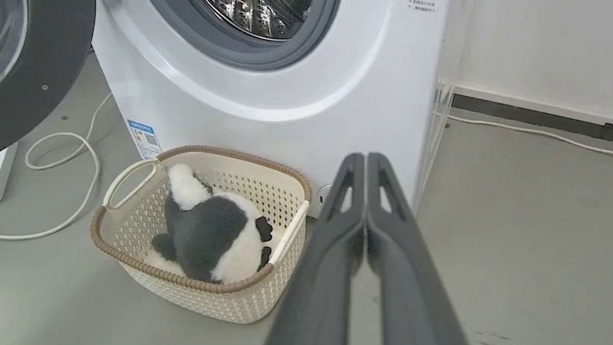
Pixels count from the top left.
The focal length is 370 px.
[request] Which of the spot at pixel (112, 161) and the spot at pixel (288, 122) is at the front, depth-wise?
A) the spot at pixel (112, 161) B) the spot at pixel (288, 122)
[reply] B
[request] How far off is the spot at pixel (238, 23) from whoever took this picture?
A) 65.1 centimetres B) 136.9 centimetres
[reply] A
[request] I'd like to know the distance between the spot at pixel (238, 23) and the spot at pixel (548, 214).
A) 117.6 centimetres B) 70.9 centimetres
[reply] B
[request] How far from the spot at pixel (112, 161) is the spot at pixel (288, 122)?
A) 117.7 centimetres B) 54.5 centimetres
[reply] B
[request] What is the depth value of the spot at pixel (548, 214)?
A) 50.4 centimetres B) 99.9 centimetres C) 70.9 centimetres
[reply] C
[request] Range to the spot at pixel (98, 334)?
A) 123.9 centimetres B) 61.9 centimetres
[reply] B
[request] quick q: the spot at pixel (237, 219) under 42 centimetres from the cam?
A) Yes B) No
[reply] B
[request] What distance separates the spot at pixel (31, 216) from the camera?
A) 81.5 centimetres B) 43.4 centimetres
[reply] A
